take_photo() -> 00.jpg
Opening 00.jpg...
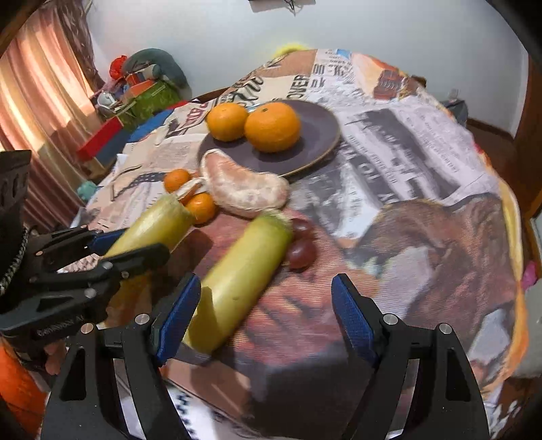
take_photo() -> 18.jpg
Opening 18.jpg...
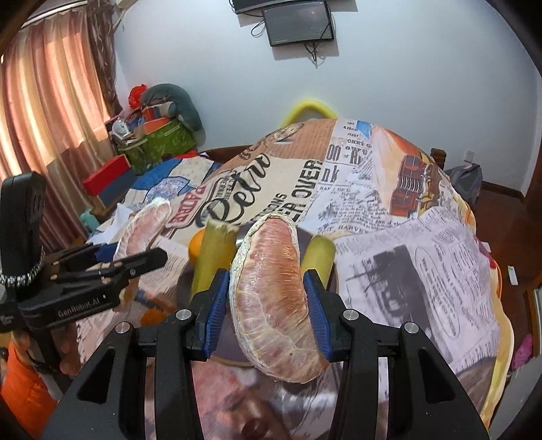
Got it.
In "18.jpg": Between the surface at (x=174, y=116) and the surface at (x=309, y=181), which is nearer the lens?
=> The surface at (x=309, y=181)
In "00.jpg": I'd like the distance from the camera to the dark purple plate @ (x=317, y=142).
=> 230 mm
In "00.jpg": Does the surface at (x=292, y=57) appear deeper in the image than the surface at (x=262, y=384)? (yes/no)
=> Yes
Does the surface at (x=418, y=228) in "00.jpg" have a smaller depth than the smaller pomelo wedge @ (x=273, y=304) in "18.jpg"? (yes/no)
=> No
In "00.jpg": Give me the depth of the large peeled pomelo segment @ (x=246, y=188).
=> 188 mm
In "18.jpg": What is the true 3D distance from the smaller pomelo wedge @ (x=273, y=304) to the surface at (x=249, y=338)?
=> 20 mm
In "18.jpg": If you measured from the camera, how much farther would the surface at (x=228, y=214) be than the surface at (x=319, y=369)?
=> 299 mm
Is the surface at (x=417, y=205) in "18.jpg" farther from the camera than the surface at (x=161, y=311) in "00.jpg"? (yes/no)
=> Yes
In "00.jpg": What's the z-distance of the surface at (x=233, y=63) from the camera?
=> 1190 mm
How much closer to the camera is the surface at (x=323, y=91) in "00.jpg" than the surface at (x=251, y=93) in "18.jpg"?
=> 864 mm
